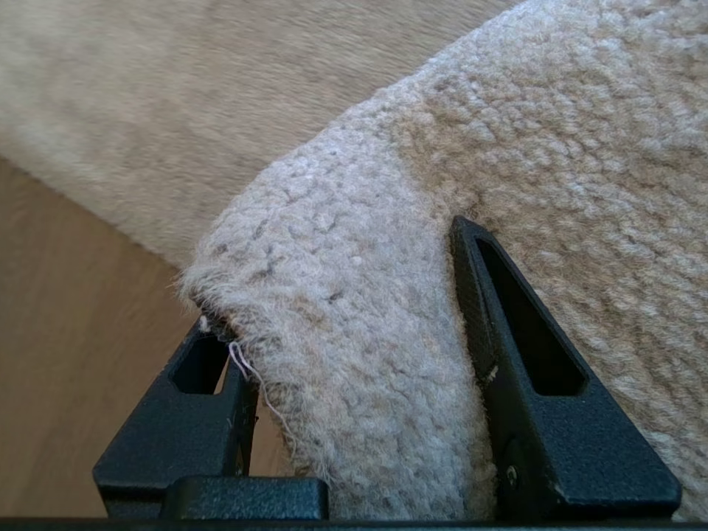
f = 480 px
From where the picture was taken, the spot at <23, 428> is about 396mm away.
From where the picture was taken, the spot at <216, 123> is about 394mm away.
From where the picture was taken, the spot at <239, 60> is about 387mm away.
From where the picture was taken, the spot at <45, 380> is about 391mm away.
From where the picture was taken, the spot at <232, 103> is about 390mm away.
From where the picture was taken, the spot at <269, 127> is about 380mm away.
